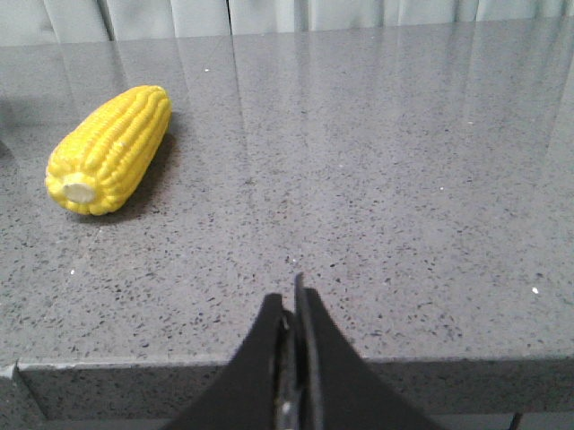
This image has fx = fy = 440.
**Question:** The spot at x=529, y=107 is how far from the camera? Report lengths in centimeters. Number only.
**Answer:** 39.6

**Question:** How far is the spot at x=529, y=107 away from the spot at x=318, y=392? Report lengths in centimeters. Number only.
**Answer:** 40.6

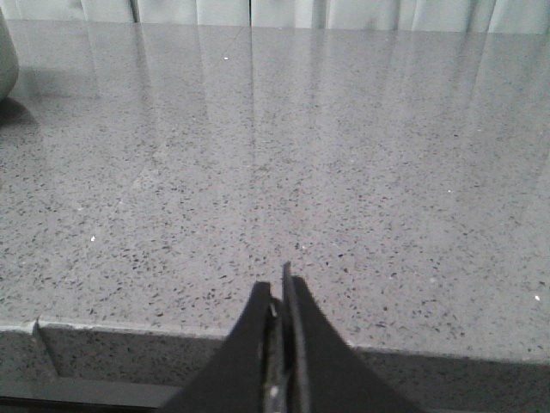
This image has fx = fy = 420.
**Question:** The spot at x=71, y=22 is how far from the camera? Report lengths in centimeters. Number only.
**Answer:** 73.2

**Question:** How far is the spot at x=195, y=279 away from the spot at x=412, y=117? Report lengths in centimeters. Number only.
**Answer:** 27.4

